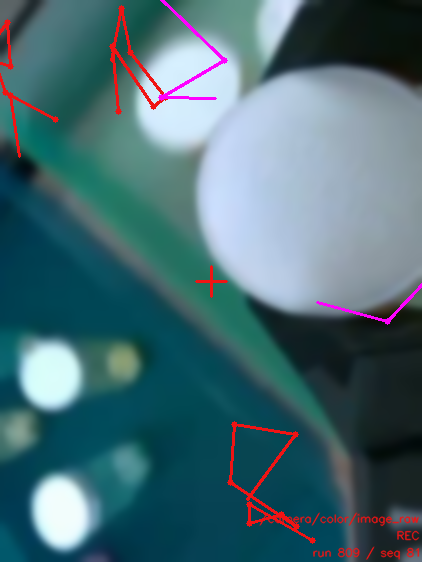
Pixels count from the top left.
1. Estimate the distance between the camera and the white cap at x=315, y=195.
7.4 cm
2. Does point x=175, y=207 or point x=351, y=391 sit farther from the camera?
point x=175, y=207
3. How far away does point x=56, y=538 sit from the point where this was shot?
18.1 cm
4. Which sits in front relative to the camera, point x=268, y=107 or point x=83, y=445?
point x=268, y=107
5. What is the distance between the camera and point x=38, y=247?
27.8 cm
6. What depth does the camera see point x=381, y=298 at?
7.3 cm
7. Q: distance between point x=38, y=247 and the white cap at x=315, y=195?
24.2 cm
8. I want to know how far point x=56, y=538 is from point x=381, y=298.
17.2 cm
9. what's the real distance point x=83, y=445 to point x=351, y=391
22.4 cm
